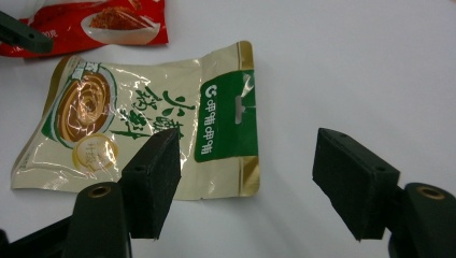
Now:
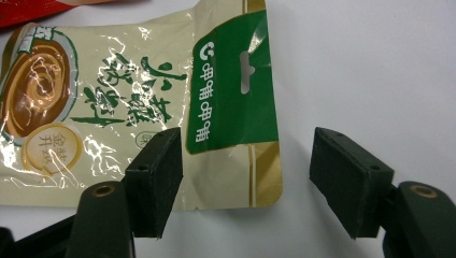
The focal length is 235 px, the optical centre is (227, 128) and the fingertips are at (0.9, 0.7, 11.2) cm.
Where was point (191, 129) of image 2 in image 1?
[197, 145]
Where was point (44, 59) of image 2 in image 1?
[91, 86]
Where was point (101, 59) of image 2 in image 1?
[134, 90]
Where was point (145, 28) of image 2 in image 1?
[166, 70]
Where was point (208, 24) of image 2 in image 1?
[212, 72]
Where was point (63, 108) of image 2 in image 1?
[104, 123]
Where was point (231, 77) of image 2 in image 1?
[228, 112]
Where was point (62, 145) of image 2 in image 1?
[103, 150]
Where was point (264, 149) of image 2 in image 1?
[248, 161]
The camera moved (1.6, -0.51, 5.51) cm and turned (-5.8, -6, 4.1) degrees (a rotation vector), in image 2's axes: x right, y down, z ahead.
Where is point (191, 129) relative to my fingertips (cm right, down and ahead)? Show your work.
In image 1: (197, 145)
Lens distortion: small
Corrected for the turn = (197, 145) rotated by (5.8, 6, -4.1) degrees = (222, 122)
Parallax in x = 222 - 191 = 31 px
Pixels from centre = 222 - 227 = -5 px
Depth = (focal length × move right - pixels from centre × move ahead) / parallax = (235 × 1.6 - (-5) × 5.51) / 31 = (376 - (-27.55)) / 31 = 403.55 / 31 = 13.0 cm
Right of the camera = (x - centre x) × depth / focal length = (191 - 227) × 13.0 / 235 = -2.0 cm
Down from the camera = (y - centre y) × depth / focal length = (129 - 128) × 13.0 / 235 = 0.1 cm
Offset = (right, down, depth) - fingertips = (-2.0, 0.1, 13.0) - (0.9, 0.7, 11.2) = (-2.9, -0.6, 1.8) cm
Would closing now pinch that exact spot? no
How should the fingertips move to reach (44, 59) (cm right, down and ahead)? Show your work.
In image 1: (91, 86)
Lens distortion: small
Corrected for the turn = (91, 86) rotated by (5.8, 6, -4.1) degrees = (116, 73)
Parallax in x = 116 - 44 = 72 px
Pixels from centre = 116 - 227 = -111 px
Depth = (focal length × move right - pixels from centre × move ahead) / parallax = (235 × 1.6 - (-111) × 5.51) / 72 = (376 - (-611.61)) / 72 = 987.61 / 72 = 13.7 cm
Right of the camera ≈ -10.8 cm
Down from the camera ≈ -4.1 cm
Offset = (right, down, depth) - fingertips = (-10.8, -4.1, 13.7) - (0.9, 0.7, 11.2) = (-11.7, -4.8, 2.5) cm
Would closing now pinch that exact spot? no
